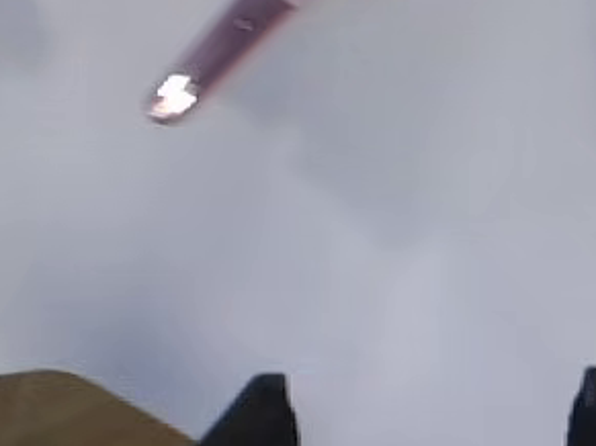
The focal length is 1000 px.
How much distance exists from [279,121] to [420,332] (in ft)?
0.294

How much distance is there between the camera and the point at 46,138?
0.409 m

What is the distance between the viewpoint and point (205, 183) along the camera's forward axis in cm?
37.7

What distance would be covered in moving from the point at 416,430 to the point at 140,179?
140mm

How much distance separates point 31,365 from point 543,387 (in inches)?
8.33

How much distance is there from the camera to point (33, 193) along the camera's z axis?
0.415m

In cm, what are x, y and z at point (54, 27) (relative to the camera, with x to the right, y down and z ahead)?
(-9.2, -7.5, 40.1)

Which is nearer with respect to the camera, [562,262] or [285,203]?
[562,262]

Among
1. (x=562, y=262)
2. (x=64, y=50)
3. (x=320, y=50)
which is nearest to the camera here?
(x=562, y=262)

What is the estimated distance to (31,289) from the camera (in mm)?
422

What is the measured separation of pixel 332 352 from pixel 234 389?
0.146ft

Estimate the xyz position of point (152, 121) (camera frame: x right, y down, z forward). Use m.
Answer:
(-0.053, -0.038, 0.385)

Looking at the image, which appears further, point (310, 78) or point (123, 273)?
point (123, 273)

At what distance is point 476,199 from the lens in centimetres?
32.9

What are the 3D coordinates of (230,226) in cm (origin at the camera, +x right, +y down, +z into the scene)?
(-2.4, 0.1, 37.5)

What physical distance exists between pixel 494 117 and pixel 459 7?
0.125 ft

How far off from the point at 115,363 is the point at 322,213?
0.360 feet

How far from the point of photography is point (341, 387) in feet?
1.191

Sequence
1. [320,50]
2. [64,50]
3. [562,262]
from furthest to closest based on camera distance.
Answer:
[64,50]
[320,50]
[562,262]

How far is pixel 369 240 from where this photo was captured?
35.0 centimetres

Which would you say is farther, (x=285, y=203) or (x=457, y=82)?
(x=285, y=203)

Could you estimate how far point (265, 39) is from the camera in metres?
0.358

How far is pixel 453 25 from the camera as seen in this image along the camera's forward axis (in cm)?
32.4
